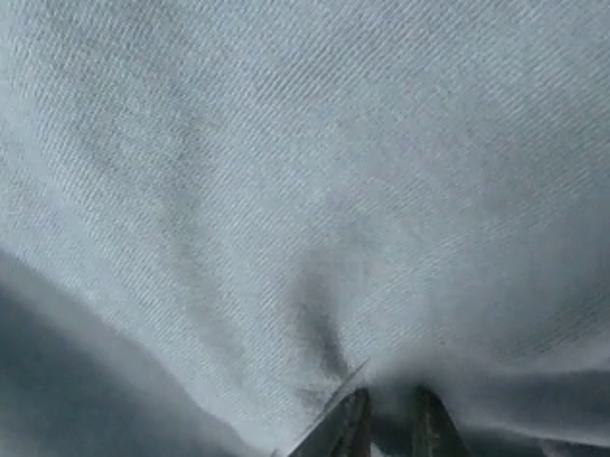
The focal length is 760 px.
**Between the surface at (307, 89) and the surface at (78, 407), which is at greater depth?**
The surface at (78, 407).

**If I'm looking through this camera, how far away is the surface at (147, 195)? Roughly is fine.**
133 mm.

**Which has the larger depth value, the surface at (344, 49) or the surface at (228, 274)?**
The surface at (228, 274).

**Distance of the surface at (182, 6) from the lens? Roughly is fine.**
108 mm.

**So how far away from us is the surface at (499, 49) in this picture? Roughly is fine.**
93 mm.

